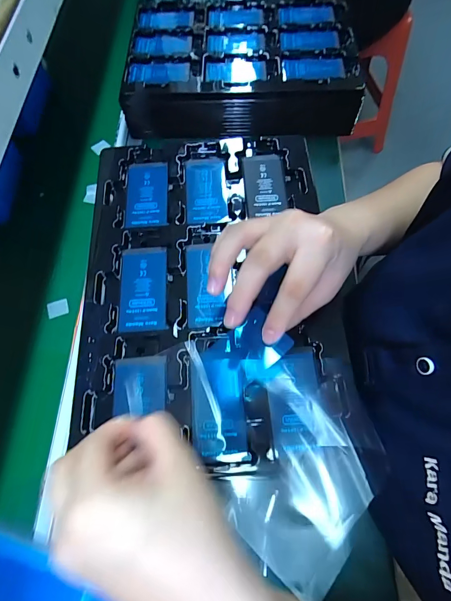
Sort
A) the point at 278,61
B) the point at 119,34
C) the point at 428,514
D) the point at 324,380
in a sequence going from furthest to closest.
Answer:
1. the point at 119,34
2. the point at 278,61
3. the point at 324,380
4. the point at 428,514

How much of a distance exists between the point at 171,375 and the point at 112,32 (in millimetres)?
1007

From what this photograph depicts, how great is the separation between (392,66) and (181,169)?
1154 mm

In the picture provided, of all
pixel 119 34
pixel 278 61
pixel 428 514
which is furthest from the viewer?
pixel 119 34

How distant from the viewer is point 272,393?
28.4 cm

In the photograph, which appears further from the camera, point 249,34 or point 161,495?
point 249,34

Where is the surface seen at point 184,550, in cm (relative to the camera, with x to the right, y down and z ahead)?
(-2.0, 12.0, 16.6)

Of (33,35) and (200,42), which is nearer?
(33,35)

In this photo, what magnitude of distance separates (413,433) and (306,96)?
16.56 inches

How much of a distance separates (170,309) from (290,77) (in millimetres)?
380

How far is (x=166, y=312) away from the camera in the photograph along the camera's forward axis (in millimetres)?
309

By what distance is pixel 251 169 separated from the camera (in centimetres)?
37.0

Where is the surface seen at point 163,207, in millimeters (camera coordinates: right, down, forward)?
(-64, -94, 354)

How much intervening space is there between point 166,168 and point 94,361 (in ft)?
0.707

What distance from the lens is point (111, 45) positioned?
93.5cm

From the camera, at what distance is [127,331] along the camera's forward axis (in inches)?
12.06

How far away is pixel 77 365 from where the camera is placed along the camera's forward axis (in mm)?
290

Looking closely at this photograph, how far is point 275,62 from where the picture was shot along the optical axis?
490mm

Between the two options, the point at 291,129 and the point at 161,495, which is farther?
the point at 291,129

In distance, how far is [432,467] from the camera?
0.719 feet

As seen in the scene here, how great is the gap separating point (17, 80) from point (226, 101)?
0.259 meters

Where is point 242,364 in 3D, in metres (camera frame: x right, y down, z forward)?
(0.014, 0.054, 0.293)

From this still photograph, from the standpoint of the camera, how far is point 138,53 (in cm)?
51.0
